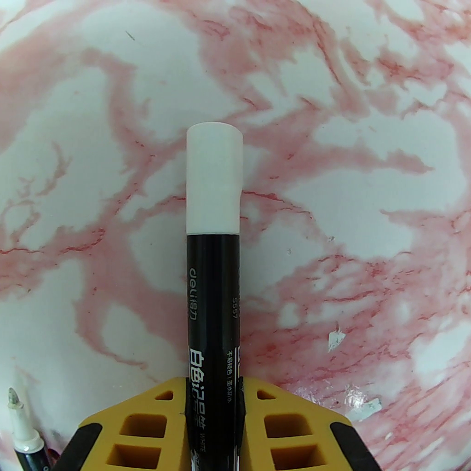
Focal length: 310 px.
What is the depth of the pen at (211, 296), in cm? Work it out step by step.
Physical size ~ 1.4 cm
Opposite edges: (187, 296), (239, 297)
Size in the image = sqrt((239 - 187)**2 + (297 - 296)**2) = 52 px
Depth = focal length * physical size / size in the image = 310 * 1.4 / 52 = 8.3 cm
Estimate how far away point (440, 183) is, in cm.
9.7
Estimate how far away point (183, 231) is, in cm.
9.5
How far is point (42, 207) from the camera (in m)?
0.095
